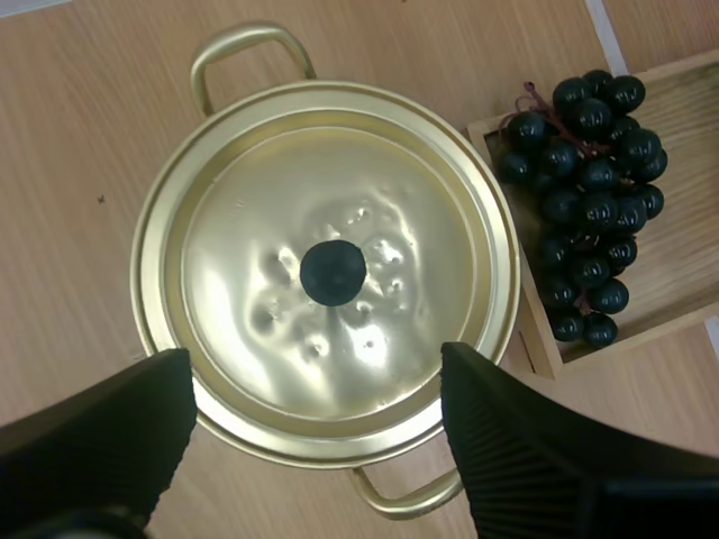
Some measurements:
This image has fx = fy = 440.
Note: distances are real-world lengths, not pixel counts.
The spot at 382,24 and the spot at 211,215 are 18 cm apart.
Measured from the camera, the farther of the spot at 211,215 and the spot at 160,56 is the spot at 160,56.
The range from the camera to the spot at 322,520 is 26 cm.
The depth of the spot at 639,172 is 24 cm.
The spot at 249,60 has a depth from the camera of 27 cm.
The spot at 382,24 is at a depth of 28 cm.
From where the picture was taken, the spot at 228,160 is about 20 cm away.
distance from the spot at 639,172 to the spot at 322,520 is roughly 27 cm
